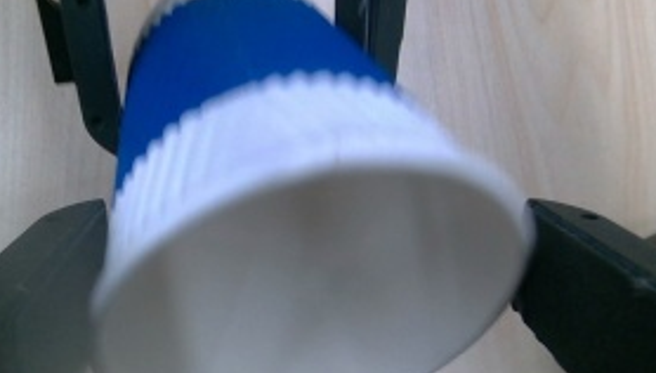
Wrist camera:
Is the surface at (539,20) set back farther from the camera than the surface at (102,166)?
Yes.
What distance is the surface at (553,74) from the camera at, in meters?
0.211
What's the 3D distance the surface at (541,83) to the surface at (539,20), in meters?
0.026
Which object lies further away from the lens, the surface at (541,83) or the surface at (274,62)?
surface at (541,83)
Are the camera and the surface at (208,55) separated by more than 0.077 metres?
Yes.
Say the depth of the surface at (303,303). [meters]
0.092
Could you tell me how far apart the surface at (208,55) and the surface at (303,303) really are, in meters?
0.051
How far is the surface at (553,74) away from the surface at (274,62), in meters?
0.153
